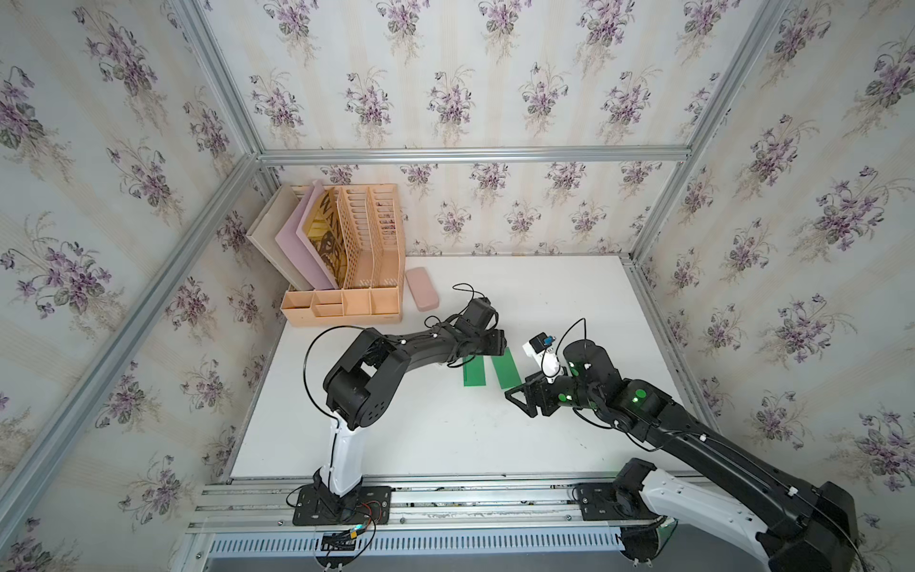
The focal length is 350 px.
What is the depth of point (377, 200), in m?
1.10
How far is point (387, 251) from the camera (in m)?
1.24
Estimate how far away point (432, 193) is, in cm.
109.8
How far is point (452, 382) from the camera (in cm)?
92.9
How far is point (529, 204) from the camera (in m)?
1.13
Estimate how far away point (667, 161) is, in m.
1.02
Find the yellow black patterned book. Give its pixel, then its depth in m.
(323, 228), 1.000 m
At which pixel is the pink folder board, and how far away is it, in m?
(292, 233), 0.869 m
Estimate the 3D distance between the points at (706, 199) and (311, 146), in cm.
110.4
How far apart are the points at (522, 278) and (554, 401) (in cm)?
56.2
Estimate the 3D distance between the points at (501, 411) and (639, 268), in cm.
78.0
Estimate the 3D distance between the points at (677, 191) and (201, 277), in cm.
128.1
